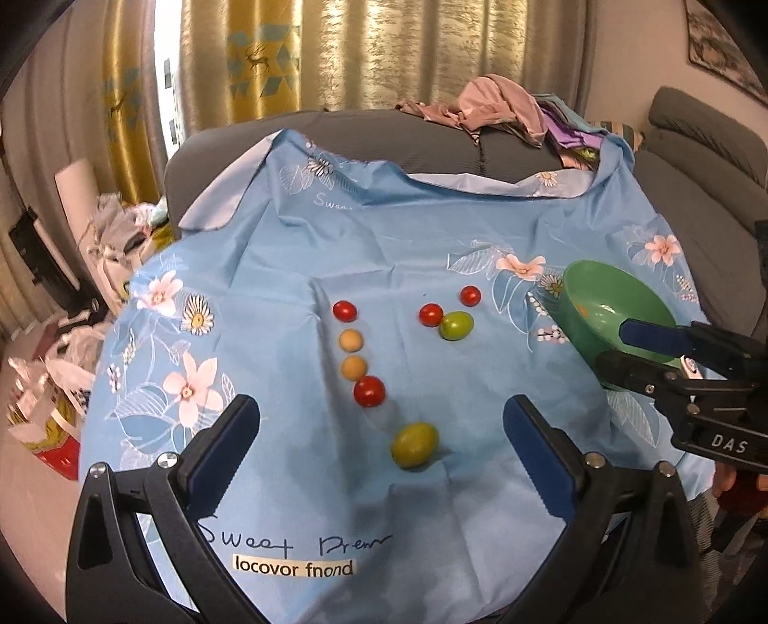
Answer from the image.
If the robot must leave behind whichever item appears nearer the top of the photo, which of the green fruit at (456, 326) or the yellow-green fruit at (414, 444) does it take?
the yellow-green fruit
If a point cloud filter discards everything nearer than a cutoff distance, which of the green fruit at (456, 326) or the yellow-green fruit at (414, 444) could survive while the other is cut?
the green fruit
